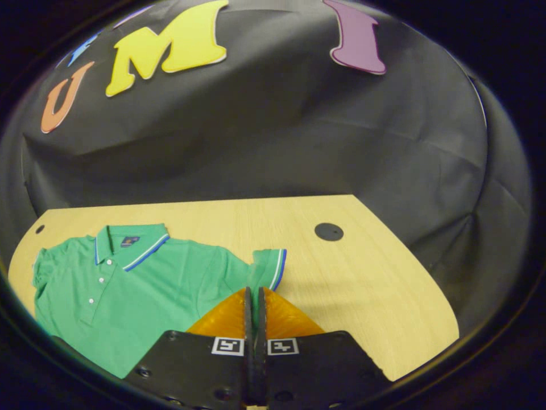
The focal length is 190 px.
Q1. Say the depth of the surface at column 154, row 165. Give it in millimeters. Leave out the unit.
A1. 366

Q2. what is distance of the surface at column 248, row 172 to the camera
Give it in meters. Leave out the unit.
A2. 0.409

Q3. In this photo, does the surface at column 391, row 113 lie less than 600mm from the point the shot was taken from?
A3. yes

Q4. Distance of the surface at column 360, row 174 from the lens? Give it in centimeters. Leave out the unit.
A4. 42.0

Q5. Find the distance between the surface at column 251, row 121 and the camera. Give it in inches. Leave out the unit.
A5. 13.1

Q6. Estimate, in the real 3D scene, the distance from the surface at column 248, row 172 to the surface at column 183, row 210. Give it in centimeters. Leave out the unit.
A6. 17.8

